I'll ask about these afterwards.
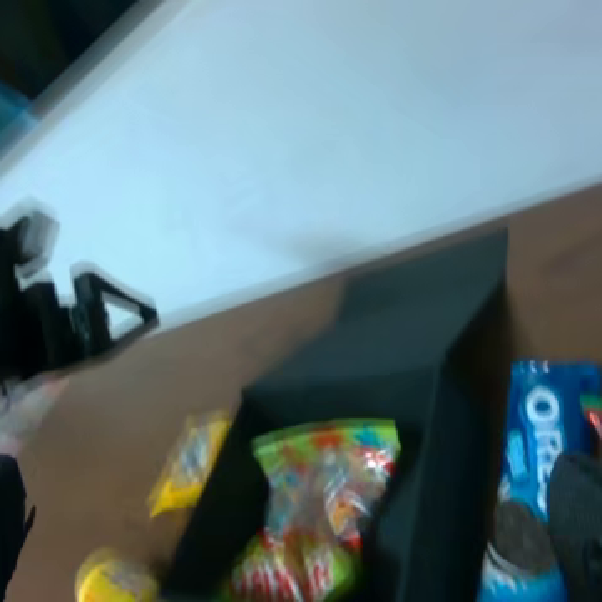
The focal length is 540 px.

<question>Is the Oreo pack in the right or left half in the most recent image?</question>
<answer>right</answer>
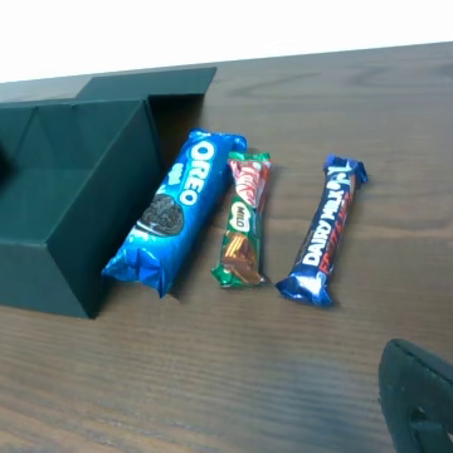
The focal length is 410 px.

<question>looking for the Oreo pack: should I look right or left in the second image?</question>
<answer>left</answer>
